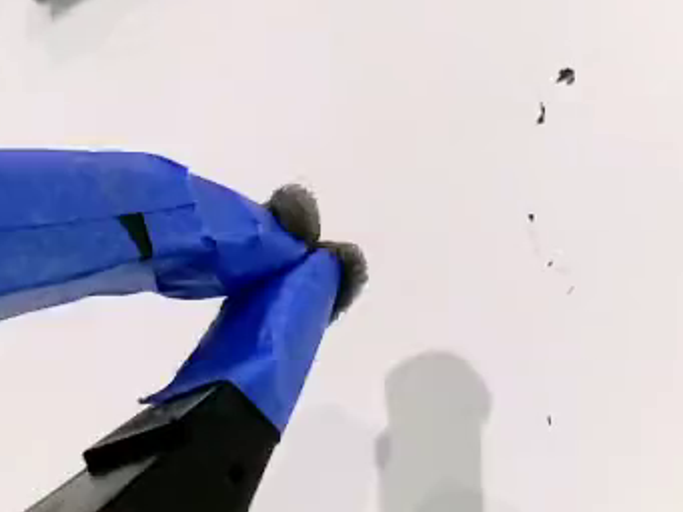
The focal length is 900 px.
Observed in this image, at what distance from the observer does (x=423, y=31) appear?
197 millimetres

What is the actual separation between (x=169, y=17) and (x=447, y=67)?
0.108 metres

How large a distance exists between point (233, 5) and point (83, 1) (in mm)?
81

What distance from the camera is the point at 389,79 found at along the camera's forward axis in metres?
0.199

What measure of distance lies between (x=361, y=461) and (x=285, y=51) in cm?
10.3

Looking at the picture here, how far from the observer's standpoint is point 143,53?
266mm

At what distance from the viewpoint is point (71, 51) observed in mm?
294

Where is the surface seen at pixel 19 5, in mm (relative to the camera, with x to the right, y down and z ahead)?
(-117, -91, 329)

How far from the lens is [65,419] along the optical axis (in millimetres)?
231

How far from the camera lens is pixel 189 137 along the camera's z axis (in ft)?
0.784

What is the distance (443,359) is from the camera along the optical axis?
0.172 metres

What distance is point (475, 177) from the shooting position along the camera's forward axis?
0.178 m

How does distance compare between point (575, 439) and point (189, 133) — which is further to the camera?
point (189, 133)

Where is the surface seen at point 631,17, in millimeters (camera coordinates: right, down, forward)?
(54, -45, 164)

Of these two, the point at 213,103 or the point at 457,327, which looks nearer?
the point at 457,327

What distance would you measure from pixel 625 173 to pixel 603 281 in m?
0.020

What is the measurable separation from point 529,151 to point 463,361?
1.65 inches

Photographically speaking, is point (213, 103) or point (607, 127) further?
point (213, 103)

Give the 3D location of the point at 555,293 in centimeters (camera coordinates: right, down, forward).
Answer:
(3.8, 0.7, 16.0)

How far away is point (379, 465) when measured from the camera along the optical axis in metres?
0.174

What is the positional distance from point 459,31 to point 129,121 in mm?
111
